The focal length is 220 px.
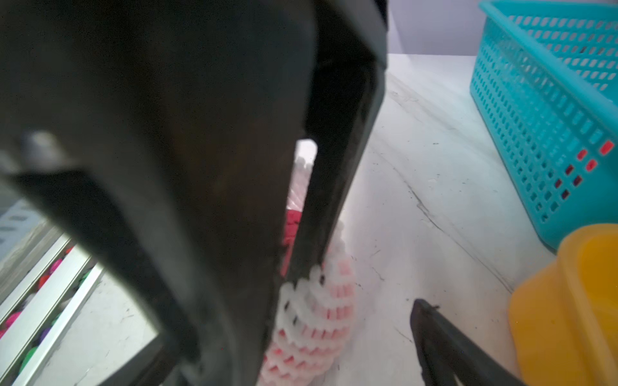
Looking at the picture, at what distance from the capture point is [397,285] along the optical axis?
0.167 metres

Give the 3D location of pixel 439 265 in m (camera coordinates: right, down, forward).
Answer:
(0.110, 0.058, 0.176)

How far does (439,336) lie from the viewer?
7.5 centimetres

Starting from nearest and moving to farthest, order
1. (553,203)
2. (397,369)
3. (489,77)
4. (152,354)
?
(152,354)
(397,369)
(553,203)
(489,77)

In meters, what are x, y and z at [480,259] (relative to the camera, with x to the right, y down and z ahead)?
(0.145, 0.055, 0.179)

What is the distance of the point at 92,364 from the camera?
0.138m

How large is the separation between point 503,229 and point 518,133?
0.315 ft

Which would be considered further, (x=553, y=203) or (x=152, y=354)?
(x=553, y=203)

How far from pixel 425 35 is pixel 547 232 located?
1.499ft

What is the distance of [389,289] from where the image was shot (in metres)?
0.165

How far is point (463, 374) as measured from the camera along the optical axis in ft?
0.210

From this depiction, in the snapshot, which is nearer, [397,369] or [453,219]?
[397,369]

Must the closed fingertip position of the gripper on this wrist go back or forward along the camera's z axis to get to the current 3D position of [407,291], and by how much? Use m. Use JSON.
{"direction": "forward", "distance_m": 0.069}

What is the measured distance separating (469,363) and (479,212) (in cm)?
19.1

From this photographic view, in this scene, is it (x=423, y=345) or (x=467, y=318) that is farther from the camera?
(x=467, y=318)

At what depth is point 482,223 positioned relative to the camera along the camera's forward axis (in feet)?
0.657

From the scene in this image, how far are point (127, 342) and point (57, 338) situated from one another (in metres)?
0.050

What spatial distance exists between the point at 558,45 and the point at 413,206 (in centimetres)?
34.2

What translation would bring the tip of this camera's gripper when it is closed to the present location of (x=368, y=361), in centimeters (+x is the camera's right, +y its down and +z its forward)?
(4.0, 5.2, 4.3)

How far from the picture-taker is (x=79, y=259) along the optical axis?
184 mm

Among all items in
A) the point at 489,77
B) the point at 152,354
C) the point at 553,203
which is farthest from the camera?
the point at 489,77

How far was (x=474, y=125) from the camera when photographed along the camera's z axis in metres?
0.295

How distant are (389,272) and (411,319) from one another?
0.266ft

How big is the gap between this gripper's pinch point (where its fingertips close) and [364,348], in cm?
7.7

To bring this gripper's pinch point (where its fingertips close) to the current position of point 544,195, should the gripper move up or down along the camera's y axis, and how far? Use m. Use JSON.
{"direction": "up", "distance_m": 0.045}

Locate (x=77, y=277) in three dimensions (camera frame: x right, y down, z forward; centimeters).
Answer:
(-18.4, 6.7, 17.4)

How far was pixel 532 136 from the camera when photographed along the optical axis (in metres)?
0.197
